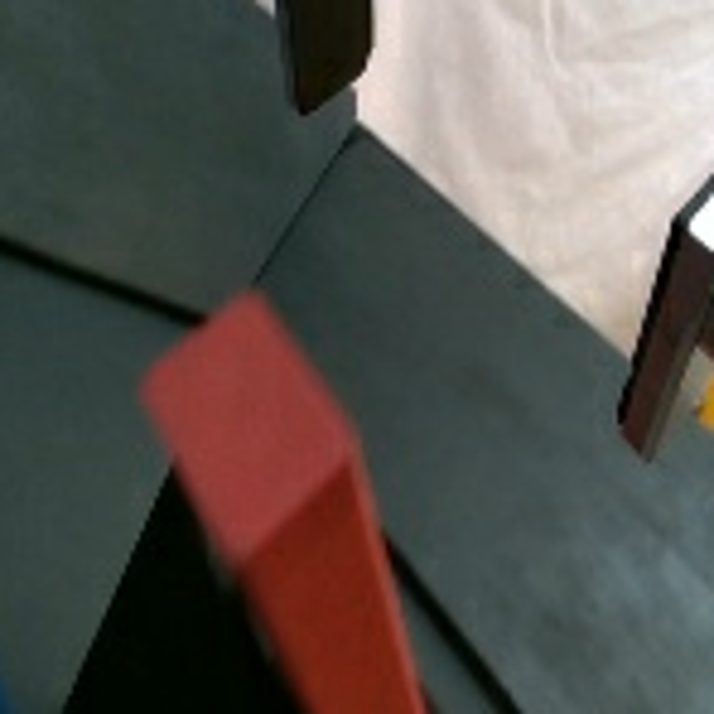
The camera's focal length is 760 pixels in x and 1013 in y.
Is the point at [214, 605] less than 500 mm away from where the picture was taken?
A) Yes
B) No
A

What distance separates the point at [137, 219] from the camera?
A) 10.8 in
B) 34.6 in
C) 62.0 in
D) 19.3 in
D

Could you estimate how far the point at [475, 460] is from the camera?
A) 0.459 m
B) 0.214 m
A

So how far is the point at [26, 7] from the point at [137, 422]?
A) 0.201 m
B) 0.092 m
A

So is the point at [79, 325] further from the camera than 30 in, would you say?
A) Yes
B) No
B

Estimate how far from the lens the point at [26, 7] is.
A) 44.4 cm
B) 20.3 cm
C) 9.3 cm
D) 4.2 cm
A

